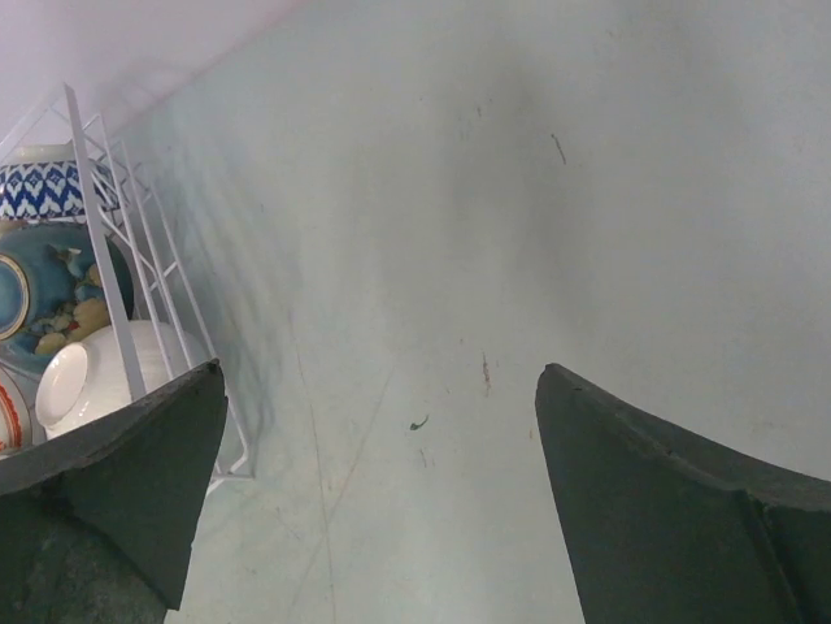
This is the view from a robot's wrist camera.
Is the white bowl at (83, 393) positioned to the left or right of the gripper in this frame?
Left
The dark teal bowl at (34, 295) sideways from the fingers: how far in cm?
Left: 24.1 centimeters
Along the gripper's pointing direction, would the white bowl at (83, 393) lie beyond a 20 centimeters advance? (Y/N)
N
